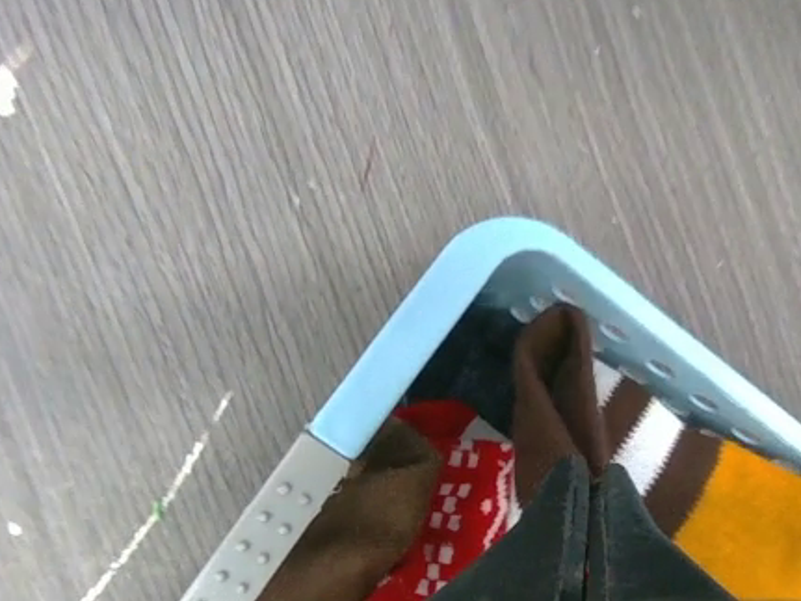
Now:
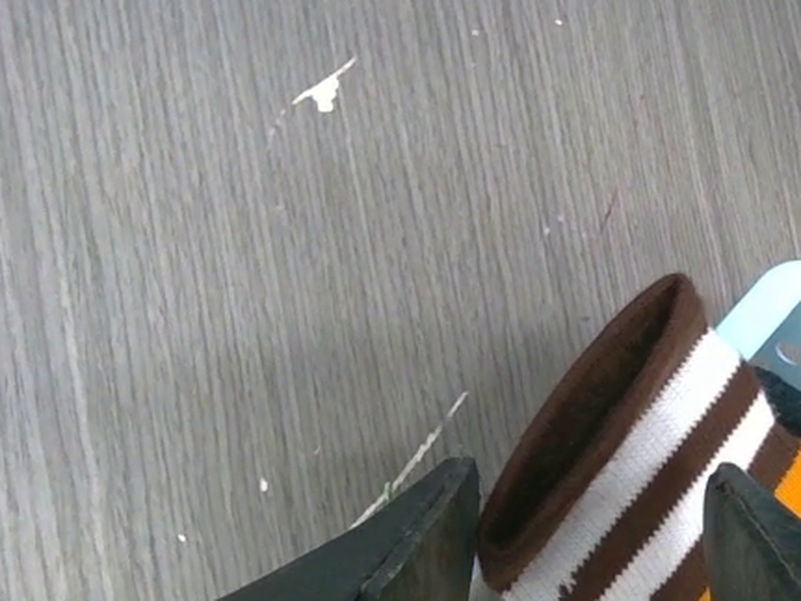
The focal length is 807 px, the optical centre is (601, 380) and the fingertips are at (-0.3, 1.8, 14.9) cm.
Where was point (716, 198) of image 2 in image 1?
[496, 127]
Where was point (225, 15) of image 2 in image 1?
out of view
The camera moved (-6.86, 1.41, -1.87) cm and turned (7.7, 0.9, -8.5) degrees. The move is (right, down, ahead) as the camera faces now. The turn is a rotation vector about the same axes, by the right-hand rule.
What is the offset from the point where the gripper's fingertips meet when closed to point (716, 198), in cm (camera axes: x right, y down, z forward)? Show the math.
Same point in image 1: (496, 127)
Lens distortion: small
Corrected for the turn = (496, 127) rotated by (-7.7, -0.9, 8.5) degrees = (516, 228)
Parallax in x = 516 − 716 = -200 px
Pixels from centre = 516 − 601 = -85 px
Depth = (focal length × move right − pixels from centre × move ahead) ÷ parallax = (807 × (-6.86) − (-85) × (-1.87)) ÷ (-200) = (-5536.02 − 158.95) ÷ (-200) = -5694.97 ÷ (-200) = 28.5 cm
Right of the camera = (x − centre x) × depth ÷ focal length = (716 − 601) × 28.5 ÷ 807 = 4.1 cm
Down from the camera = (y − centre y) × depth ÷ focal length = (198 − 380) × 28.5 ÷ 807 = -6.4 cm
Offset = (right, down, depth) − fingertips = (4.1, -6.4, 28.5) − (-0.3, 1.8, 14.9) = (4.4, -8.2, 13.6) cm
Between the fingers? no
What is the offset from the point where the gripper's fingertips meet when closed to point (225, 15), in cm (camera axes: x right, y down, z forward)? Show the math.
Same point in image 1: out of view, so can't triangulate
Depth by eye ≈ 22.4 cm
Right of the camera ≈ -10.6 cm
Down from the camera ≈ -10.2 cm
Offset = (right, down, depth) − fingertips = (-10.6, -10.2, 22.4) − (-0.3, 1.8, 14.9) = (-10.3, -12.0, 7.5) cm
Between the fingers? no
